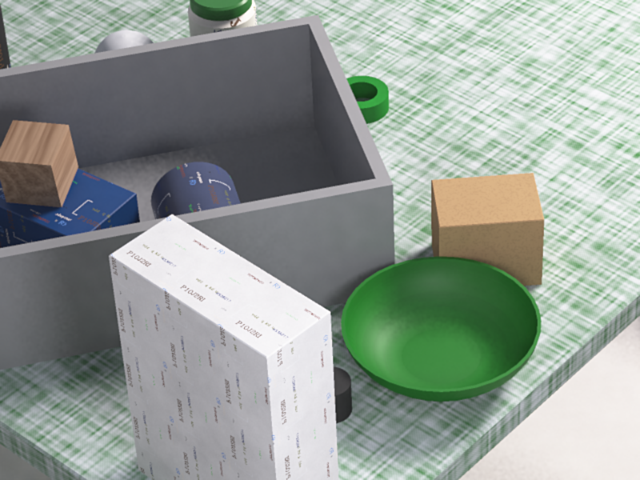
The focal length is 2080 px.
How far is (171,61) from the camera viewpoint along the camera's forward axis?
1.886 meters

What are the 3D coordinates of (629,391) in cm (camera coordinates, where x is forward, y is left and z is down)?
(267.6, -39.9, 19.6)

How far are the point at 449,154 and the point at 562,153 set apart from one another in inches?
4.12

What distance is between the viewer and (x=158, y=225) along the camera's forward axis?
59.85 inches

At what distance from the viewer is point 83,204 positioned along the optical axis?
179.2 centimetres

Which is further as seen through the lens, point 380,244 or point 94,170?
point 94,170

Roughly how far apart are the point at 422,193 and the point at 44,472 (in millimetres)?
446

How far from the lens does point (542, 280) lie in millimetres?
1787

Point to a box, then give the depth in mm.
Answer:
[490, 223], 1743 mm

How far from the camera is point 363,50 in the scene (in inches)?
81.46

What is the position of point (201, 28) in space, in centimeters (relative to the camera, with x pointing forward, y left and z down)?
(196.8, 11.3, -20.1)

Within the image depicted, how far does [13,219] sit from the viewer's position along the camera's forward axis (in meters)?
1.794

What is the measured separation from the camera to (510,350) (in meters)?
1.713

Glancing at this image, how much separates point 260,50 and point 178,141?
0.120 m

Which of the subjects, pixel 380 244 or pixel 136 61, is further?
pixel 136 61

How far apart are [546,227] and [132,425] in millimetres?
450

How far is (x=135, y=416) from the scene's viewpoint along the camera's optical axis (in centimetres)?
159.7
